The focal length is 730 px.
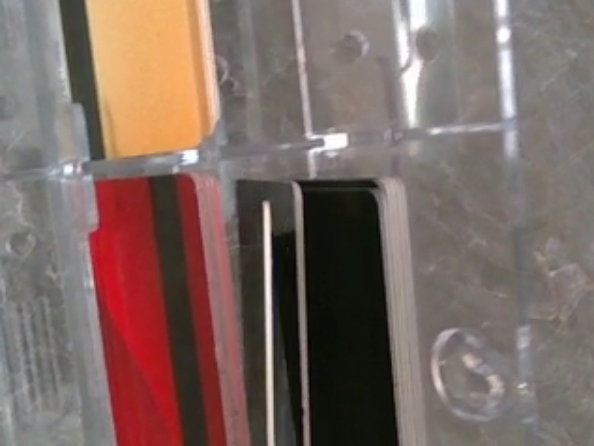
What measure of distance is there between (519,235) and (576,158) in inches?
1.28

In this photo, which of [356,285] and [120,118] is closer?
[356,285]

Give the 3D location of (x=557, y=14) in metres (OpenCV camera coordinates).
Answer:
(0.084, -0.068, 0.240)

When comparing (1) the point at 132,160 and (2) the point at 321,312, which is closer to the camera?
(2) the point at 321,312

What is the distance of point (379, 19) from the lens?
223 mm

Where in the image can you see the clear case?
(461,81)

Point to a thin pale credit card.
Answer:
[268, 341]

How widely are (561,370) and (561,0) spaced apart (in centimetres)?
12.3

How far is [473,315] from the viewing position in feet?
0.785

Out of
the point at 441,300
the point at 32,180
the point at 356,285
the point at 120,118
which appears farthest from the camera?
the point at 441,300

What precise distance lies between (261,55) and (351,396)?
120 mm

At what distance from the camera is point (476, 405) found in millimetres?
242

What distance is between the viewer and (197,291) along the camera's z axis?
0.469ft

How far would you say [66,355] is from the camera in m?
0.202

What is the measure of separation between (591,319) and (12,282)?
0.188m

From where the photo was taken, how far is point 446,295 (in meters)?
0.236

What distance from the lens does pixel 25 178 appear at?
7.72 inches

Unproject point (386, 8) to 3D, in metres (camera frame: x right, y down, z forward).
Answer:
(0.027, -0.065, 0.223)

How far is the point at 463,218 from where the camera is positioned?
0.773 ft
